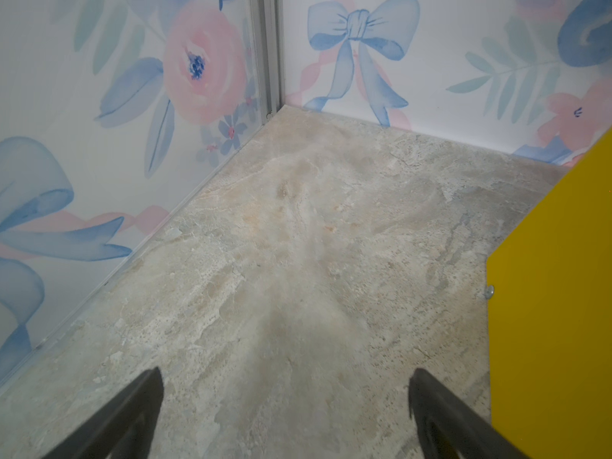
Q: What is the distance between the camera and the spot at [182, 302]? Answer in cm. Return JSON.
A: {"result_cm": 20.5}
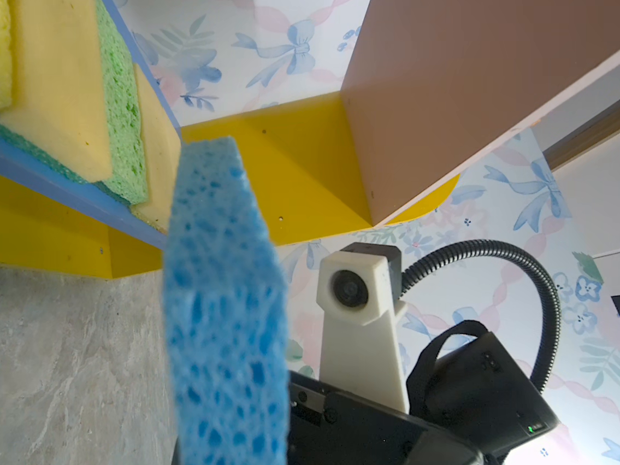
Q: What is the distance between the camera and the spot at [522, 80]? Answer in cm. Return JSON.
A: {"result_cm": 23.4}
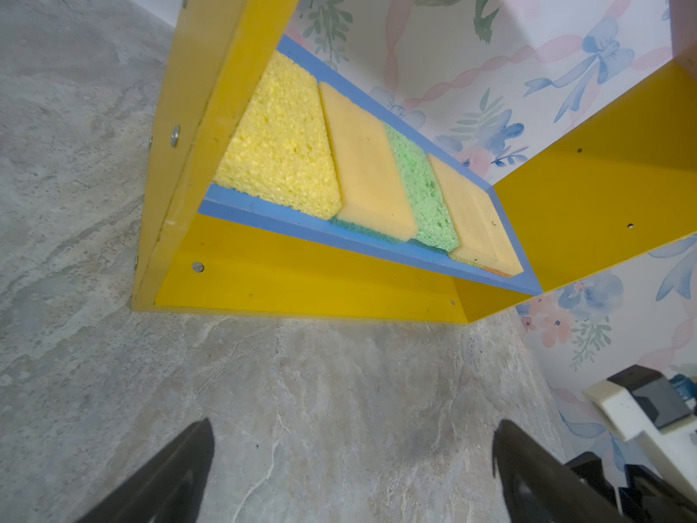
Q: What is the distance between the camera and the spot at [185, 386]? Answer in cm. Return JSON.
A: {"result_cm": 22.6}
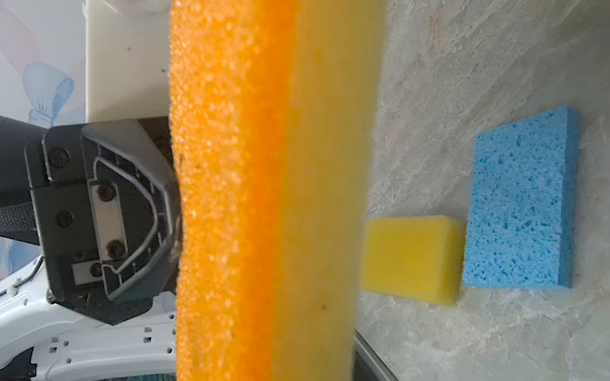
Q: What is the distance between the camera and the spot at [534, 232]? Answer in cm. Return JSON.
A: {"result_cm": 33.4}
